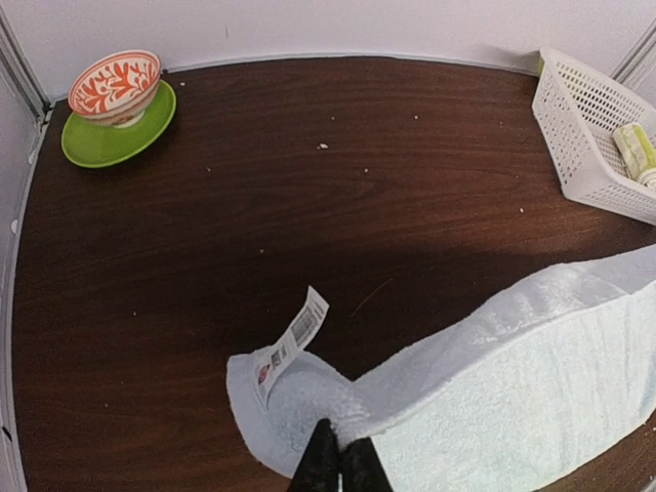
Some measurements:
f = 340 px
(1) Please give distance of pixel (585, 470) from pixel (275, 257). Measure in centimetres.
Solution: 40.9 centimetres
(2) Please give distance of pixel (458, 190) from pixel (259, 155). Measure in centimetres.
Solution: 22.7 centimetres
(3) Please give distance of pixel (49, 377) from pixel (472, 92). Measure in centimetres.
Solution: 64.4 centimetres
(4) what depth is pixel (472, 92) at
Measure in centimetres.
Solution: 46.7 centimetres
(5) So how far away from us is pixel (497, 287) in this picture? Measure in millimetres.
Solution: 334 millimetres
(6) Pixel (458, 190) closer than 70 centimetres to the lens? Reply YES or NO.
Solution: YES
